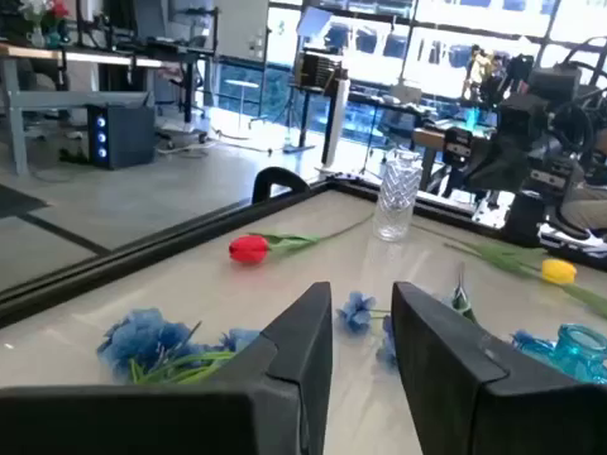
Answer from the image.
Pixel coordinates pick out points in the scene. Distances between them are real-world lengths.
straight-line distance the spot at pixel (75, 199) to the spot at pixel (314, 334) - 3.13m
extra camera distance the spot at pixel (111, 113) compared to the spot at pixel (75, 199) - 0.57m
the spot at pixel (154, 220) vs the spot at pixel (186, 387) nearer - the spot at pixel (186, 387)
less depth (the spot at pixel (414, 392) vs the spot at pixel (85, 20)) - the spot at pixel (414, 392)
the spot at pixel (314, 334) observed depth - 0.08m
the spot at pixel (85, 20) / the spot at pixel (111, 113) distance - 0.74m
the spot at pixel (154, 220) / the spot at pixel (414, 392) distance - 2.74m
